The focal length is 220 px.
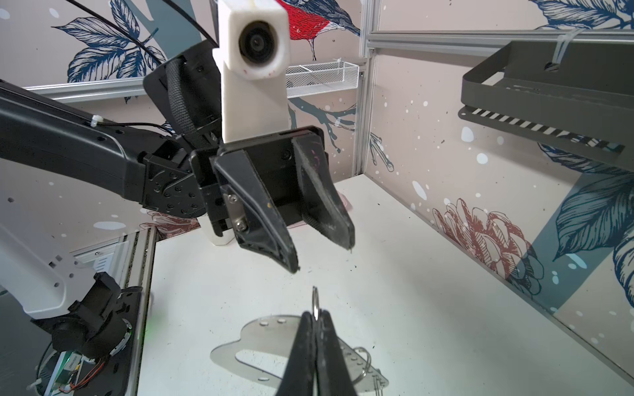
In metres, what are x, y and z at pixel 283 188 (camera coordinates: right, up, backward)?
(-0.025, 0.005, -0.180)

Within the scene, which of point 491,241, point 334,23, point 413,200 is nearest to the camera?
point 491,241

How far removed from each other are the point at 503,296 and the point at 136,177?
65.5cm

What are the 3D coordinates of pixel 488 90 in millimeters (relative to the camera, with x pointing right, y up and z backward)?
(243, 137, -312)

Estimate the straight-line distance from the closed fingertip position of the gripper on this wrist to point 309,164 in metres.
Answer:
0.09

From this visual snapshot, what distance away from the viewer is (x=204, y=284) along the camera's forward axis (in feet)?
1.69

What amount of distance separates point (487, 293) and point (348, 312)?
0.30 meters

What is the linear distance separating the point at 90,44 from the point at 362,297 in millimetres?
736

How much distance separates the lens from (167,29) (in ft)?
1.59

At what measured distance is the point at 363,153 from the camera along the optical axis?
2.849 ft

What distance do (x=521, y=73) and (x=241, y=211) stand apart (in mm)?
491

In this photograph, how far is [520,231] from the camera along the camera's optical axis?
47.2 centimetres

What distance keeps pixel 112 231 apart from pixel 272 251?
2.424 ft

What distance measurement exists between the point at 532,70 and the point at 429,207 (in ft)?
1.25

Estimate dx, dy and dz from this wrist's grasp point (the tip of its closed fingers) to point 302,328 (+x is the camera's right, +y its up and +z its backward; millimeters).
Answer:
(-5, 5, 14)

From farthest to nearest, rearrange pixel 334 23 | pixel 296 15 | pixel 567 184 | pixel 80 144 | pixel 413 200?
pixel 413 200, pixel 334 23, pixel 296 15, pixel 567 184, pixel 80 144

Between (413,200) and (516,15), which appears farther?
(413,200)

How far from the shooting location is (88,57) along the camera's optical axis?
0.45 m

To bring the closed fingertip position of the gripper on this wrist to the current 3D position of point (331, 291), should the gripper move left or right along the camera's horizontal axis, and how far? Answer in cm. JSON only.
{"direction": "right", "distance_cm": 3.4}

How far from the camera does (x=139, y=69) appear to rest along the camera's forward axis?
1.622 ft

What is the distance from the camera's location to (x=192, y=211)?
24.1 centimetres

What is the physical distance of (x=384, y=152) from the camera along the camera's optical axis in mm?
782

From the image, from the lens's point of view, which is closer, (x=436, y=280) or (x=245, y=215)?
(x=245, y=215)

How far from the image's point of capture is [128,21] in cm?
45.4

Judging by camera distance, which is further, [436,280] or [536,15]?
[436,280]

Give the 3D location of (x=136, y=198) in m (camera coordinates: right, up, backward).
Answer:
(-0.184, -0.003, -0.229)

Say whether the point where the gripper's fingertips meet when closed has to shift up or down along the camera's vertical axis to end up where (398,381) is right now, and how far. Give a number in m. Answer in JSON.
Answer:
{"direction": "down", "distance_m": 0.232}
